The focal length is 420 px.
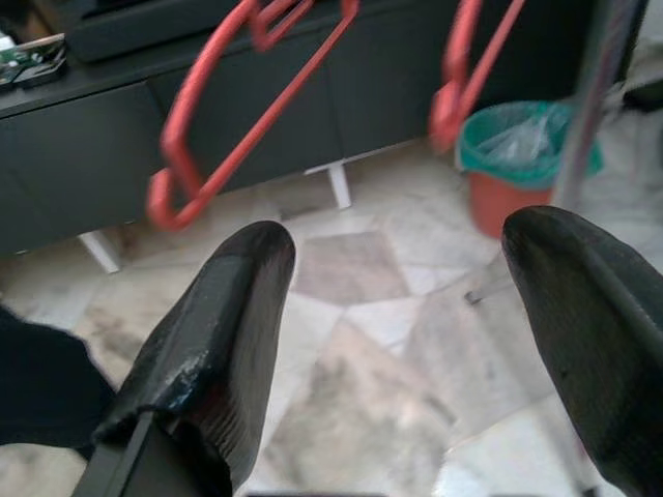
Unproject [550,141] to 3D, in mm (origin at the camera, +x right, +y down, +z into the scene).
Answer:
(483, -226, 929)

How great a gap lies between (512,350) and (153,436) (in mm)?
880

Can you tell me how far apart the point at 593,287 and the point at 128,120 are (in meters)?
0.971

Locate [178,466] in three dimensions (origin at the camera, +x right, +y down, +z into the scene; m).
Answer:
(-0.026, 0.037, 0.069)

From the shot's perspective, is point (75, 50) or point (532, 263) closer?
point (532, 263)

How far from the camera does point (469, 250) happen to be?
103.0 cm

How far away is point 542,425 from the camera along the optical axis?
0.724m

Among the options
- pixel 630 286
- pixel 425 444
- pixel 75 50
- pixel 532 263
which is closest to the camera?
pixel 630 286

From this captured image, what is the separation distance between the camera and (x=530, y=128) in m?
0.935

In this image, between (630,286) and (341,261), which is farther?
(341,261)

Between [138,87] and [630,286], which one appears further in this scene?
[138,87]

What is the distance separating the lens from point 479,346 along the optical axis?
0.850 m

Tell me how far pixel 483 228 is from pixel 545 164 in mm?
251

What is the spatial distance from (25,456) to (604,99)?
1.163m

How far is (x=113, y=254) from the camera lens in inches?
47.16

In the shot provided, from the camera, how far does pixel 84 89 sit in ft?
2.716

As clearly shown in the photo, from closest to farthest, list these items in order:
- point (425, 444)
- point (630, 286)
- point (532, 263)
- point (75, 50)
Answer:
point (630, 286) → point (532, 263) → point (425, 444) → point (75, 50)

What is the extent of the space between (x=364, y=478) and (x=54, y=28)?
1.272m

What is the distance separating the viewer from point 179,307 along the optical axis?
0.066 m

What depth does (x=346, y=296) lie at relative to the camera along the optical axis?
3.290 feet

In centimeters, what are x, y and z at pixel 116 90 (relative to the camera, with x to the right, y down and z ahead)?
(-43.6, -30.5, 83.3)

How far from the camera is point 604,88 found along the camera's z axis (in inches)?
15.14

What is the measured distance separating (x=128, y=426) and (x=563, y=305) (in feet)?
0.254
